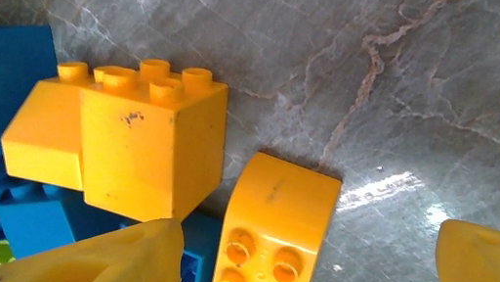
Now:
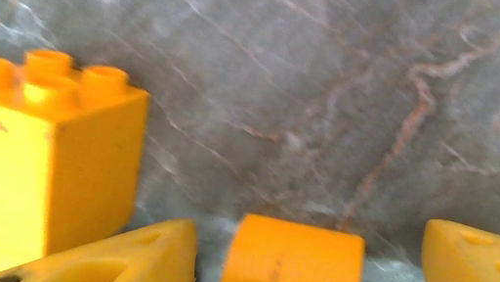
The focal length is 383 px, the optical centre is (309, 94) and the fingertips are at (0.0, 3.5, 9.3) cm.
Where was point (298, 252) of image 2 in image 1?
[288, 185]
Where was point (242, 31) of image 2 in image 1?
[239, 19]
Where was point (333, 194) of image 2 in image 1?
[314, 138]
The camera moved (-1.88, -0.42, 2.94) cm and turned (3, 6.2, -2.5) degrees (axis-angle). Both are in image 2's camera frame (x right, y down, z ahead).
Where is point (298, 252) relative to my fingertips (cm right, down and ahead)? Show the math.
In image 1: (288, 185)
Lens distortion: small
With the camera's turn undone = (288, 185) rotated by (-3, -6.2, 2.5) degrees = (241, 206)
Parallax in x = 241 - 298 = -57 px
Pixels from centre = 241 - 309 = -68 px
Depth = (focal length * move right - pixels from centre * move ahead) / parallax = (383 * (-1.88) - (-68) * 2.94) / (-57) = (-720.04 - (-199.92)) / (-57) = -520.12 / (-57) = 9.1 cm
Right of the camera = (x - centre x) * depth / focal length = (298 - 309) * 9.1 / 383 = -0.3 cm
Down from the camera = (y - centre y) * depth / focal length = (252 - 94) * 9.1 / 383 = 3.8 cm
From the fingertips = (right, down, depth) - fingertips = (-0.3, 3.8, 9.1) - (0.0, 3.5, 9.3) = (-0.3, 0.3, -0.2) cm
Between the fingers? yes
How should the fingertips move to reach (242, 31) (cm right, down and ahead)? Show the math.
In image 1: (239, 19)
Lens distortion: small
With the camera's turn undone = (239, 19) rotated by (-3, -6.2, 2.5) degrees = (199, 34)
Parallax in x = 199 - 242 = -43 px
Pixels from centre = 199 - 309 = -110 px
Depth = (focal length * move right - pixels from centre * move ahead) / parallax = (383 * (-1.88) - (-110) * 2.94) / (-43) = (-720.04 - (-323.4)) / (-43) = -396.64 / (-43) = 9.2 cm
Right of the camera = (x - centre x) * depth / focal length = (242 - 309) * 9.2 / 383 = -1.6 cm
Down from the camera = (y - centre y) * depth / focal length = (31 - 94) * 9.2 / 383 = -1.5 cm
From the fingertips = (right, down, depth) - fingertips = (-1.6, -1.5, 9.2) - (0.0, 3.5, 9.3) = (-1.6, -5.0, -0.1) cm
Between the fingers? no
